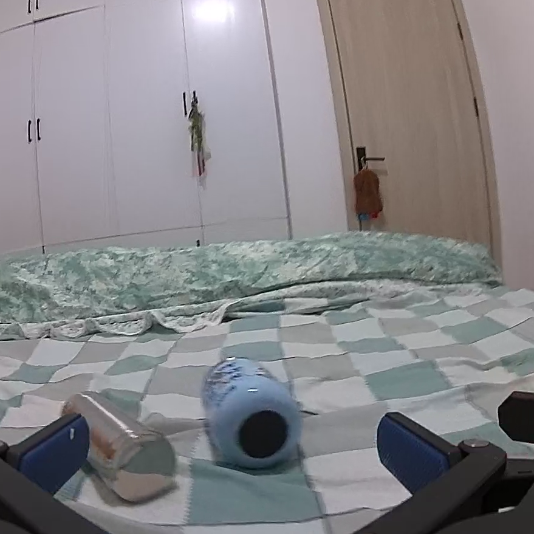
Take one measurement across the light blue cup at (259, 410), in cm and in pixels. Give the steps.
Actual size ≈ 8.1 cm
Opposite edges: (206, 421), (296, 403)
Size in the image = √((296 − 206)² + (421 − 403)²) = 92 px
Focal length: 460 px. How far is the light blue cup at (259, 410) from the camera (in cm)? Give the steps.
Distance = focal length × actual size / size in the image = 460 × 8.1 / 92 = 40.5 cm
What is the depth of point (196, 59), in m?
2.123
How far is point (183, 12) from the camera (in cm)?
207.8
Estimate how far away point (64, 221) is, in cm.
224.1
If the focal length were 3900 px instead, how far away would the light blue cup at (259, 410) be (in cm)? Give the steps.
Distance = focal length × actual size / size in the image = 3900 × 8.1 / 92 = 343.4 cm
